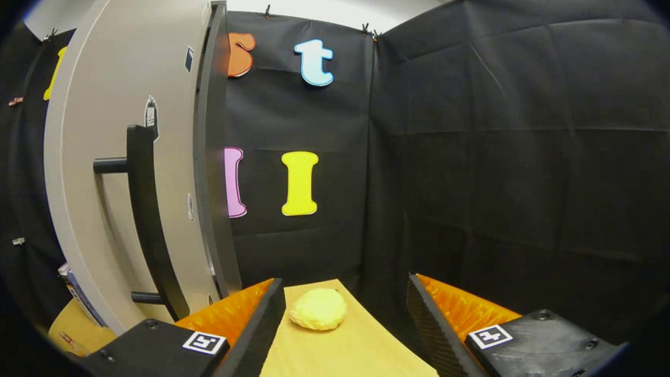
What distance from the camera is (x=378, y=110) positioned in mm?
973

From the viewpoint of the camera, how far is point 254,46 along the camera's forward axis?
765 millimetres

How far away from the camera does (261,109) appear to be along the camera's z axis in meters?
0.834

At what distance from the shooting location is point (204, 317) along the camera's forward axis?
9.2 cm

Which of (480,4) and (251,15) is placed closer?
(480,4)

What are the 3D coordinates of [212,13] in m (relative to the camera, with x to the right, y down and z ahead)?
(-0.222, -0.341, 0.291)

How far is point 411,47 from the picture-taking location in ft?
2.487

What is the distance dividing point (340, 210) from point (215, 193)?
2.246ft

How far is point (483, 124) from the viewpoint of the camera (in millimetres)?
559

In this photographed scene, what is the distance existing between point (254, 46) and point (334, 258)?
3.462 ft

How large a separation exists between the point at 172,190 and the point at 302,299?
519mm

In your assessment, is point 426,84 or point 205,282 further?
point 426,84

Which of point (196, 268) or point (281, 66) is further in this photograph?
point (281, 66)

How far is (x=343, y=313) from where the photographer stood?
0.589m

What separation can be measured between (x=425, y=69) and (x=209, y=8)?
700 mm

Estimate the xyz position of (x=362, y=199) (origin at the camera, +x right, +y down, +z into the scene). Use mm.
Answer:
(120, 55, 1083)

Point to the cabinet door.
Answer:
(131, 140)

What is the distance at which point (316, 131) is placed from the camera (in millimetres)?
944
